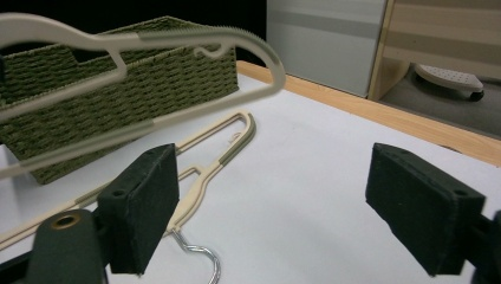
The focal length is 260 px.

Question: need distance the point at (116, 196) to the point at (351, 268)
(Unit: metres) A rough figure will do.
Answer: 0.24 meters.

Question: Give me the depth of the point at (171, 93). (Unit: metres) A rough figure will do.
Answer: 0.44 meters.

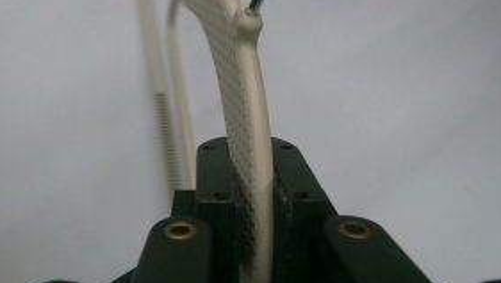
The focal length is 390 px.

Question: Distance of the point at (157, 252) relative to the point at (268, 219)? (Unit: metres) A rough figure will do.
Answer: 0.03 meters.

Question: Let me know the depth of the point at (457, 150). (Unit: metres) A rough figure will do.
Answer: 0.23 meters.

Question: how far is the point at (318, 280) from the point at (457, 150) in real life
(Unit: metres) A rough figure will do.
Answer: 0.19 meters.

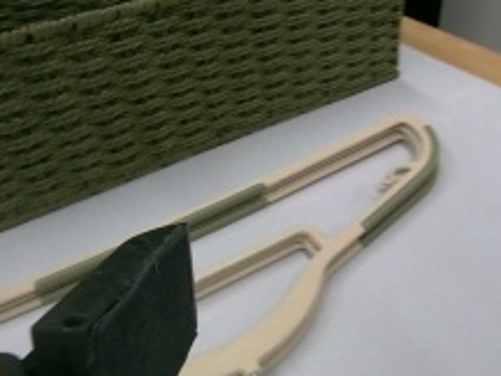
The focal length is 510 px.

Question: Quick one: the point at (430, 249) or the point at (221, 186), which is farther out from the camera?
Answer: The point at (221, 186).

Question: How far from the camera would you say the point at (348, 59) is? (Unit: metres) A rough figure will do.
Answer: 0.43 meters.

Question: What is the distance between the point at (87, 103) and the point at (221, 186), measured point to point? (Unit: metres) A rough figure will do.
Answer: 0.10 meters.

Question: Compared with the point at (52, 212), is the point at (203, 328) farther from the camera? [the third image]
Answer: No.

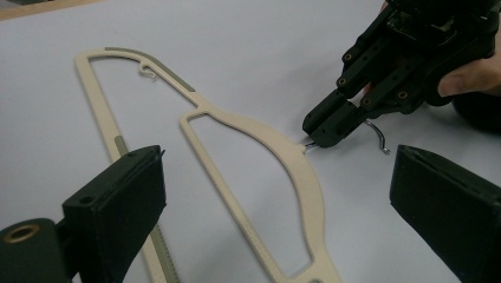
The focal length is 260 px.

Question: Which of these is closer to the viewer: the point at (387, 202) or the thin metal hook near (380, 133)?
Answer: The point at (387, 202).

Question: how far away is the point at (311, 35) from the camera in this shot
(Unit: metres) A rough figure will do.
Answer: 0.34 meters.

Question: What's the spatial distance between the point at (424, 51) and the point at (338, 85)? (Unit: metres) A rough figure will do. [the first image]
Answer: 0.48 meters.

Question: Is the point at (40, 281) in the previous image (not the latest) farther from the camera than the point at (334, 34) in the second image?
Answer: Yes.

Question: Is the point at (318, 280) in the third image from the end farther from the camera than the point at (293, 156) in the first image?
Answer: No.

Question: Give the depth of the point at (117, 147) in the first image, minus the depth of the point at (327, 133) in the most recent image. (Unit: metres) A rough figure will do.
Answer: 0.22 meters.

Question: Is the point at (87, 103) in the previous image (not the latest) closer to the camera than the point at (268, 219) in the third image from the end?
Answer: No.

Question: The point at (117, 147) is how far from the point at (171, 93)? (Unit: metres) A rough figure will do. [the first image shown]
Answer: 0.12 meters.

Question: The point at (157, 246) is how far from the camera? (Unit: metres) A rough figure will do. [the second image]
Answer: 0.06 meters.

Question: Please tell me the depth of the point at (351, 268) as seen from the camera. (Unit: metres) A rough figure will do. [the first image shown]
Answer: 0.24 meters.

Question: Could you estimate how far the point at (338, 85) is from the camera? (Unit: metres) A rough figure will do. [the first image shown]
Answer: 1.59 meters.

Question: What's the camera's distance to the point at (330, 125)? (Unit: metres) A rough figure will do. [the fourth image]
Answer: 0.20 meters.

